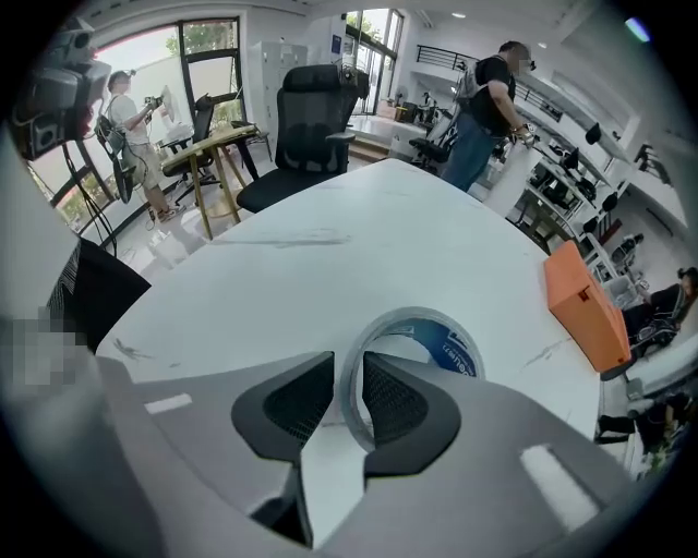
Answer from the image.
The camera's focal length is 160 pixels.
Looking through the camera, the roll located at (x=449, y=347) is about 0.103 meters away.
Looking through the camera, the spot at (x=381, y=254) is about 0.186 meters away.
Looking through the camera, the spot at (x=345, y=237) is about 0.196 meters away.
